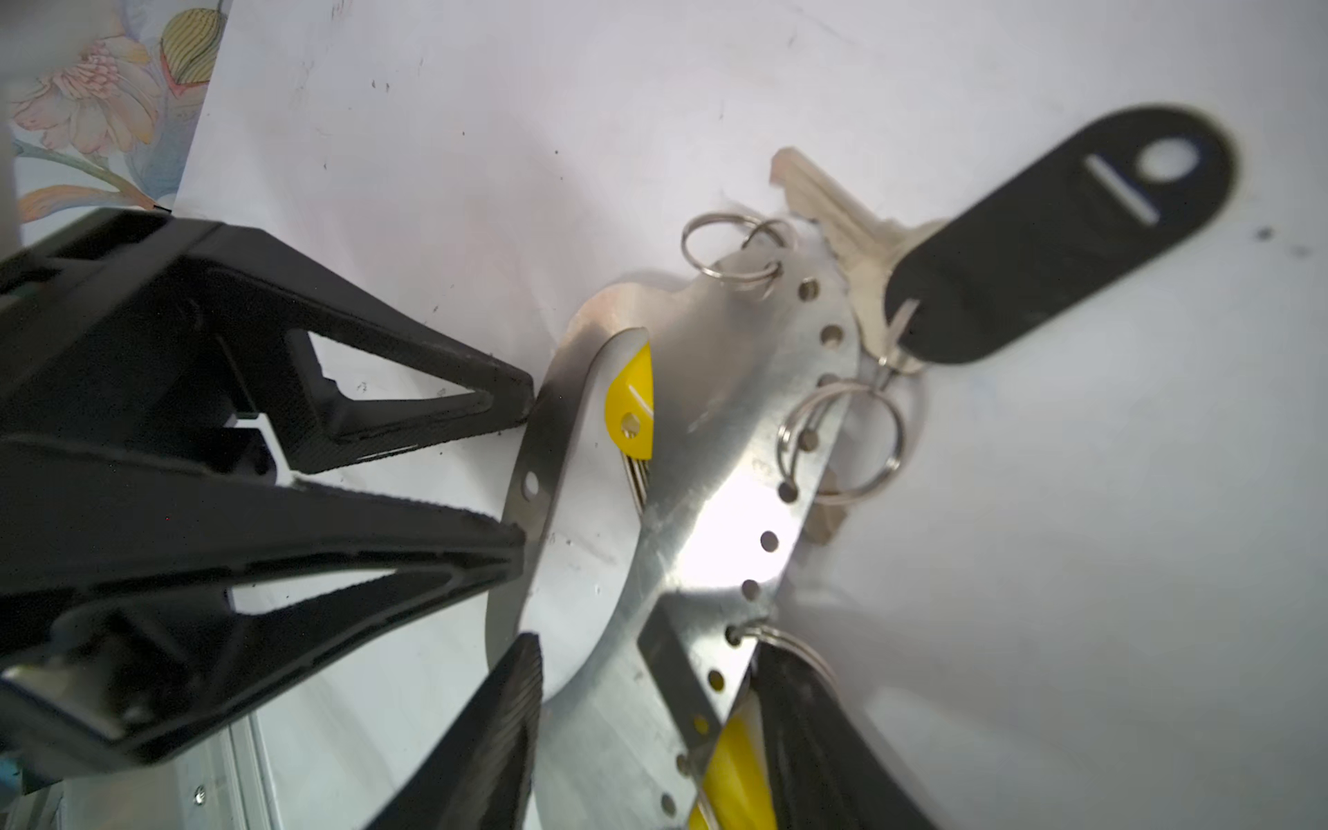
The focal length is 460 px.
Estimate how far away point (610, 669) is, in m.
0.12
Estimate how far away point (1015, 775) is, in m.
0.08
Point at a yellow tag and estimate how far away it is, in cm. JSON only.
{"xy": [629, 402], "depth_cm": 12.1}
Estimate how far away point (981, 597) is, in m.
0.08
